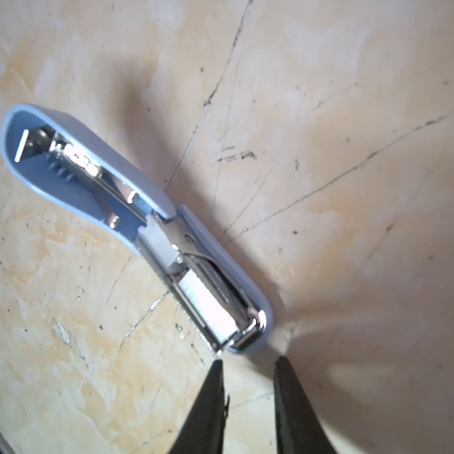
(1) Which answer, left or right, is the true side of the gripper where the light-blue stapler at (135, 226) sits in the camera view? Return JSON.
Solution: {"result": "left"}
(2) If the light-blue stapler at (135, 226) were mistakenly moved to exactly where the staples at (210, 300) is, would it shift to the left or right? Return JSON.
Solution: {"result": "right"}
